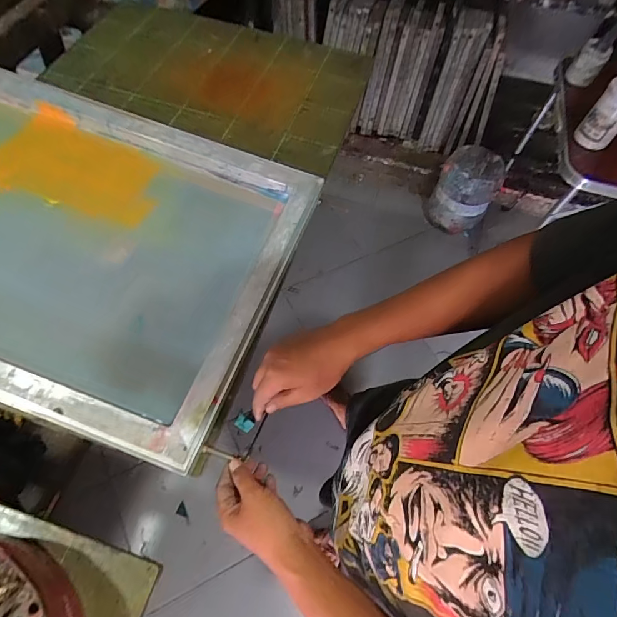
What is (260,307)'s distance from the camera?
1.824 feet

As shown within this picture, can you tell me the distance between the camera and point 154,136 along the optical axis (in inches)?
26.30

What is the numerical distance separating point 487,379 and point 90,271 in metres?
0.55

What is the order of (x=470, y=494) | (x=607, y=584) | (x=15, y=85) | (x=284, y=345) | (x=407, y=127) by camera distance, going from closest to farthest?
(x=607, y=584), (x=470, y=494), (x=284, y=345), (x=15, y=85), (x=407, y=127)

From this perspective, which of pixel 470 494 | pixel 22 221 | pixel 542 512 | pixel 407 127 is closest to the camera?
pixel 542 512

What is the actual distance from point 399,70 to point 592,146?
870mm

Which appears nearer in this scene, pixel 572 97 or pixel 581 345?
pixel 581 345

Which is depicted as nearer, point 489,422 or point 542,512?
point 542,512

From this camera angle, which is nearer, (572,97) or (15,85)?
(15,85)

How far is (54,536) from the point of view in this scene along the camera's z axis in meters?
0.43

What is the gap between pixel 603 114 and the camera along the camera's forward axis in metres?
1.01

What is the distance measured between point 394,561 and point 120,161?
632mm

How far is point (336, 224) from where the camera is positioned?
1811 mm

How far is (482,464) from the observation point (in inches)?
10.58

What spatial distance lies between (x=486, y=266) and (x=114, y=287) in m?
0.48

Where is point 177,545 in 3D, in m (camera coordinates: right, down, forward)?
(-0.395, 0.713, 1.205)

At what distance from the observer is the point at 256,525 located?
1.273 feet

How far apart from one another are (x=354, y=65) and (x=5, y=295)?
74.0 cm

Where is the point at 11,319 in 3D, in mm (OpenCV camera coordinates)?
(-424, 17, 577)

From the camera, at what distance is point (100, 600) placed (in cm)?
40.3

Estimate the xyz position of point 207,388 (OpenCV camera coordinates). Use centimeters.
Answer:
(-12.0, 9.6, 48.1)

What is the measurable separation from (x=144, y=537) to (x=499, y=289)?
4.074 ft

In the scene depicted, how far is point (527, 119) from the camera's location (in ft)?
6.89
